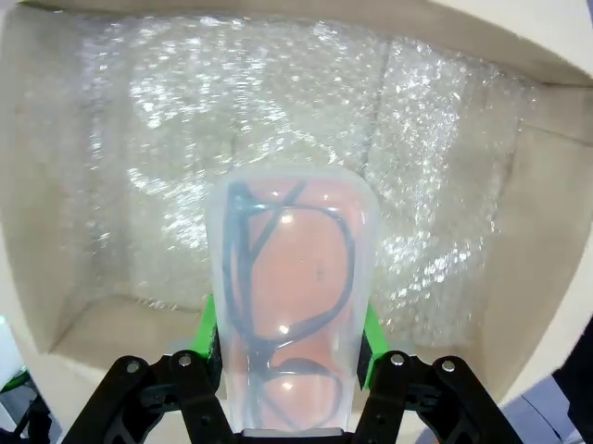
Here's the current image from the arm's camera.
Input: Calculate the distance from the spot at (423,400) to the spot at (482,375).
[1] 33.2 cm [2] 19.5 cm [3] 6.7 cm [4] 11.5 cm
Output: 2
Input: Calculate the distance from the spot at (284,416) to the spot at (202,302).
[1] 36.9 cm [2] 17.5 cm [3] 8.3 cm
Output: 2
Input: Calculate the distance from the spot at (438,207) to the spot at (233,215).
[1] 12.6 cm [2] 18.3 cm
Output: 2
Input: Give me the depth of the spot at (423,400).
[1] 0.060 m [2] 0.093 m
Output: 2
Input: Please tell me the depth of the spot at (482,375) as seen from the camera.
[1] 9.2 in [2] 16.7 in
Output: 1
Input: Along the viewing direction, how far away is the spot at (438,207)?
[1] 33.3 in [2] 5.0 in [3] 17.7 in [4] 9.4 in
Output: 4
